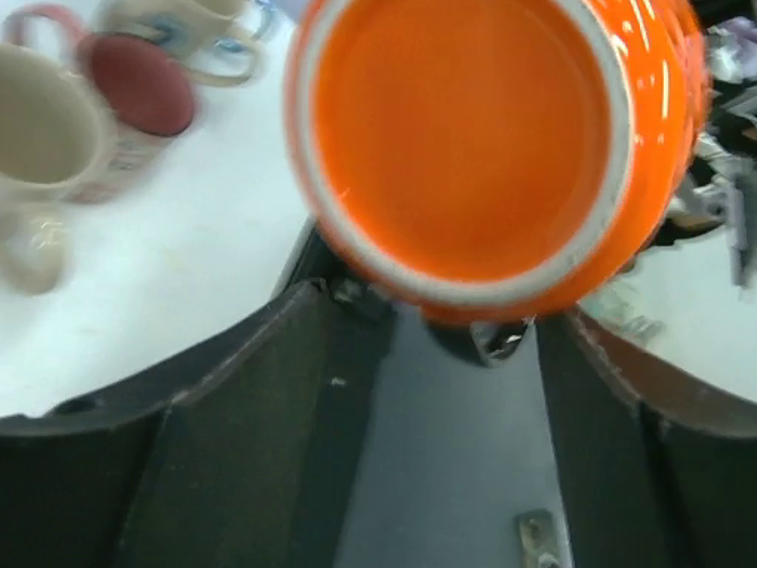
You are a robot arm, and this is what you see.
Rotating the image by a half turn, which half holds the pink mug at [142, 85], right or left?
Answer: Right.
Swinging the camera right or left would put the cream mug at [43, 126] closer to the centre of view. Which is it?
Answer: Left.
